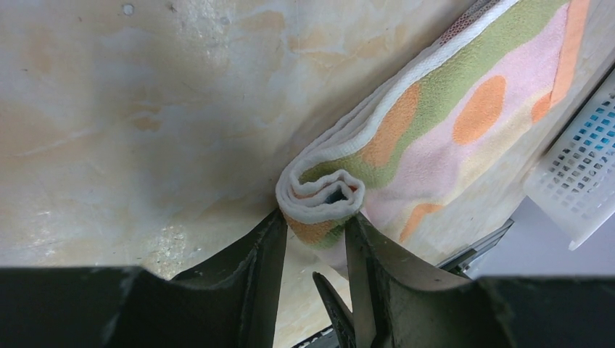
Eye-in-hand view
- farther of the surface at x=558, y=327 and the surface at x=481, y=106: The surface at x=481, y=106
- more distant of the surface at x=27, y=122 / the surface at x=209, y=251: The surface at x=209, y=251
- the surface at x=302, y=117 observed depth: 12.3 centimeters
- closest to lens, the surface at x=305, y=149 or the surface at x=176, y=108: The surface at x=176, y=108
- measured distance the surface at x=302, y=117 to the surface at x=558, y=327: 10.4 centimeters
